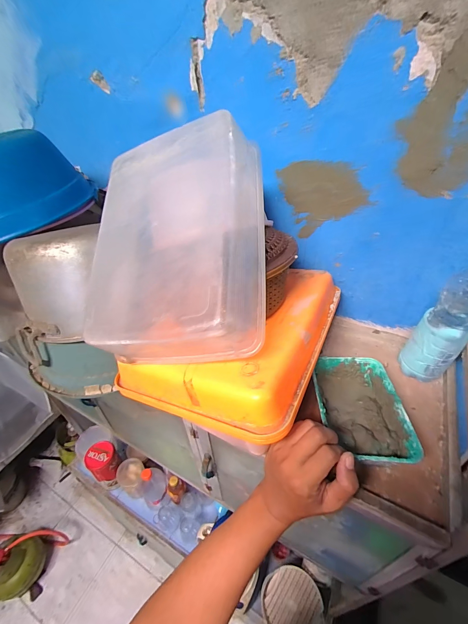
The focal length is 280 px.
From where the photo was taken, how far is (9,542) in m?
1.386

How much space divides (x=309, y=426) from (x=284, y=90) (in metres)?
0.459

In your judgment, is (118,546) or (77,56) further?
(118,546)

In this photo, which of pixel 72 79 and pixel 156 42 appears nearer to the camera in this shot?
pixel 156 42

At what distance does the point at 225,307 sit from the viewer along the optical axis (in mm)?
258

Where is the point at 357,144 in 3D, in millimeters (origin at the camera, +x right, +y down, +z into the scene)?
(174, -237, 394)

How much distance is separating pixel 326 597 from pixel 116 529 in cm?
130.6

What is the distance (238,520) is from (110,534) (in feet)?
5.827

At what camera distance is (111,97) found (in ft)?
1.750

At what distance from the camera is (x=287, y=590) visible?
2.853ft

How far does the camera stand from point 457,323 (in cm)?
38.3

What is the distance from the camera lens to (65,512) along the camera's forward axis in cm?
173.1

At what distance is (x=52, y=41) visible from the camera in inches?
20.47

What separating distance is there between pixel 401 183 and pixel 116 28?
1.718ft

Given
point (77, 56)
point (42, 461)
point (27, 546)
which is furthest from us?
point (42, 461)

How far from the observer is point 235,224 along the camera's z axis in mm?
289

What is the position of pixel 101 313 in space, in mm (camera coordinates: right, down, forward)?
(-150, 2, 316)

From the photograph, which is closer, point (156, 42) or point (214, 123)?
point (214, 123)

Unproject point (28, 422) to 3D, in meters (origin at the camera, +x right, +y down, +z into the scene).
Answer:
(-1.126, 0.609, 1.528)

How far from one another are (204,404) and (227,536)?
16.9 centimetres

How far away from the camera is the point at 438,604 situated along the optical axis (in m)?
0.810

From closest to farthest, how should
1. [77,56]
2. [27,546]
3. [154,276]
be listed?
[154,276] → [77,56] → [27,546]

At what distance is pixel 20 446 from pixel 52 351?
1.462 m
